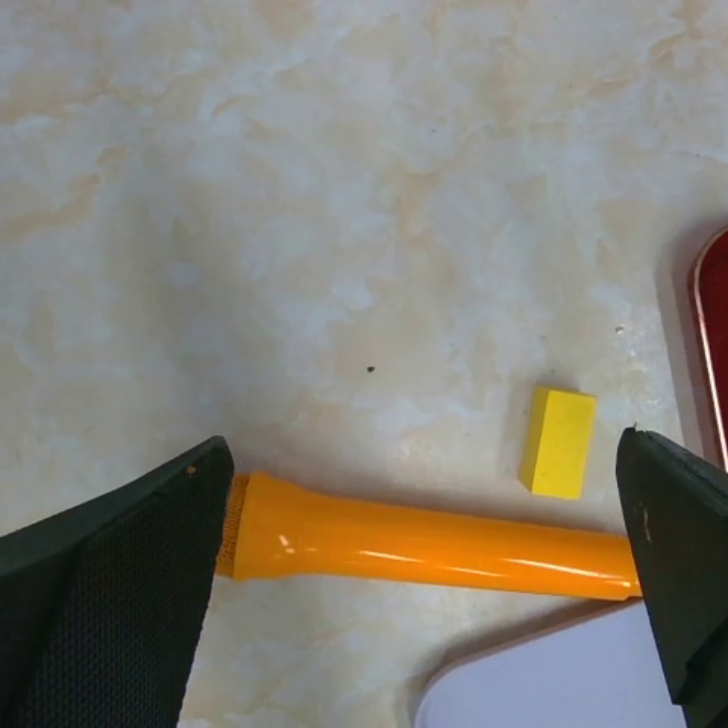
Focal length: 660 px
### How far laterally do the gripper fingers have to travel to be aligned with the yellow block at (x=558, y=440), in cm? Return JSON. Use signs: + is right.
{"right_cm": 5.9}

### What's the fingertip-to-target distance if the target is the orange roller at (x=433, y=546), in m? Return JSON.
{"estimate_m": 0.163}

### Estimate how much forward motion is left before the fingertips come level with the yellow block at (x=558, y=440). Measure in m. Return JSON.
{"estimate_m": 0.091}

